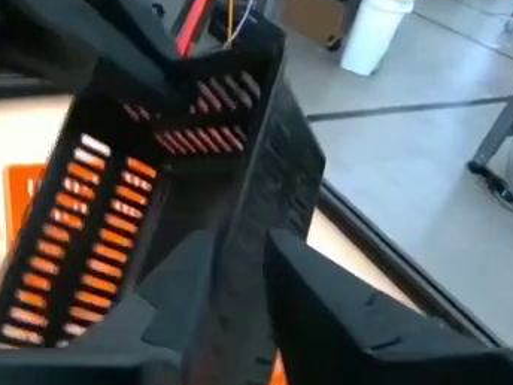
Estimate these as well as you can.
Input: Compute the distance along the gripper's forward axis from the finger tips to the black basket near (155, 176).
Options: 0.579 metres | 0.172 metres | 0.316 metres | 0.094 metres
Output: 0.094 metres
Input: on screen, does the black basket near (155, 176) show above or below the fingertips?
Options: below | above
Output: above
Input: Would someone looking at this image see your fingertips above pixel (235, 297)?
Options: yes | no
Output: yes
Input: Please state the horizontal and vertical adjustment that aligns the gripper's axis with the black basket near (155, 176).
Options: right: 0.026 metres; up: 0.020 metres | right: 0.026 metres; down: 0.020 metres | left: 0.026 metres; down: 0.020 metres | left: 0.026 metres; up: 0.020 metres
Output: left: 0.026 metres; down: 0.020 metres
